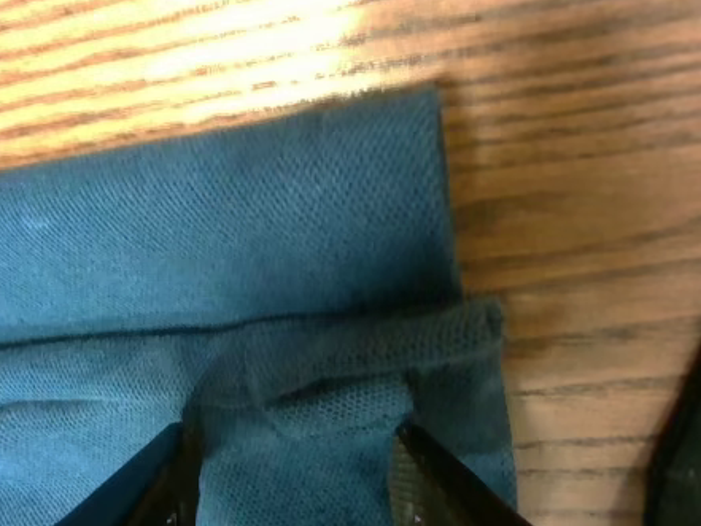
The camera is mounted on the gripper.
which of point (x=102, y=488) and point (x=387, y=367) does the camera see from farther away

Point (x=387, y=367), by depth.

Report the depth value at point (x=54, y=45). Round it.

Around 9 centimeters.

How much distance separates the camera from point (x=88, y=280)? Round it.

10 centimeters or so.

Give me the range from the camera to point (x=310, y=35). Round it.

9 centimeters or so.

From this vantage point, how far off is point (x=639, y=475)? Round it.

It's roughly 11 centimeters from the lens.

Please tell me the depth of point (x=266, y=485) as seen from the camera. Round it.

Its depth is about 11 centimeters.

